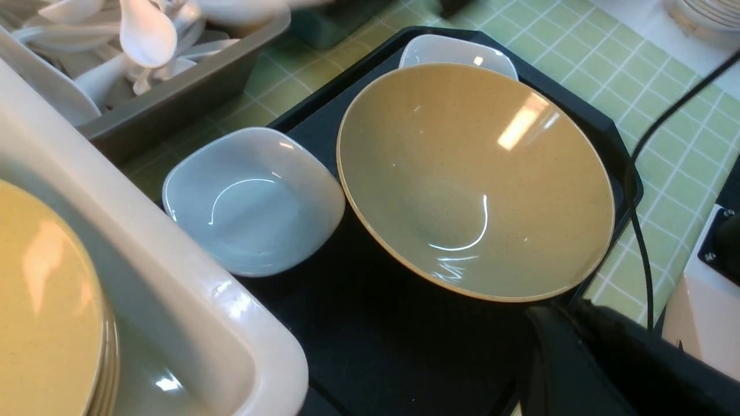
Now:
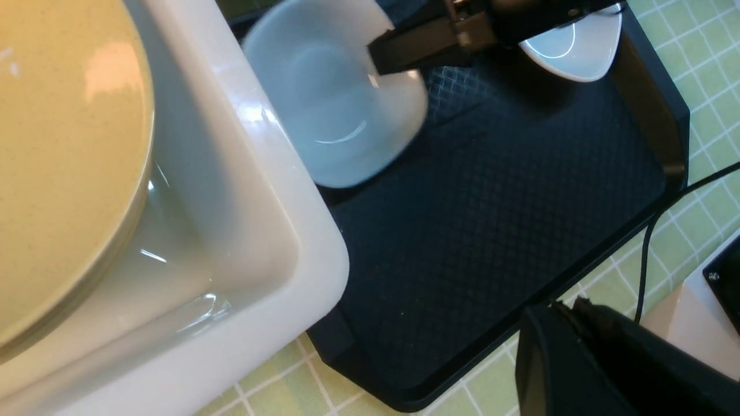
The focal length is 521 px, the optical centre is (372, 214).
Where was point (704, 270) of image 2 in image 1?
[699, 254]
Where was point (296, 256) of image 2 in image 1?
[253, 368]
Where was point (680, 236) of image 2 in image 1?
[659, 231]
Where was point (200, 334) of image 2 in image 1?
out of view
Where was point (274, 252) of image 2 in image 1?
[241, 374]
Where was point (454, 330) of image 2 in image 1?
[471, 399]
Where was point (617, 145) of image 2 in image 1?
hidden
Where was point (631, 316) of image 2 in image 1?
[645, 324]
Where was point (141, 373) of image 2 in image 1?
out of view
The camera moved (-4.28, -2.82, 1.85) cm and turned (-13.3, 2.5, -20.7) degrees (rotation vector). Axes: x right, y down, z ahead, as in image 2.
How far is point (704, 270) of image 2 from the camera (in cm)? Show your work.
Same point in image 1: (699, 254)
Lens distortion: small
With the camera's turn undone = (699, 254) rotated by (13.3, -2.5, 20.7) degrees = (651, 241)
Shift in x = 651 − 704 = -53 px
Pixels from centre = 651 − 372 = 279 px
Depth = (focal length × move right − pixels from centre × move ahead) / shift = (521 × (-4.28) − 279 × 1.85) / (-53) = (-2229.88 − 516.15) / (-53) = -2746.03 / (-53) = 51.8 cm
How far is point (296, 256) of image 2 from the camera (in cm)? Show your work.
Same point in image 1: (253, 368)
Lens distortion: small
With the camera's turn undone = (253, 368) rotated by (13.3, -2.5, 20.7) degrees = (208, 192)
Shift in x = 208 − 296 = -88 px
Pixels from centre = 208 − 372 = -164 px
Depth = (focal length × move right − pixels from centre × move ahead) / shift = (521 × (-4.28) − (-164) × 1.85) / (-88) = (-2229.88 − (-303.4)) / (-88) = -1926.48 / (-88) = 21.9 cm
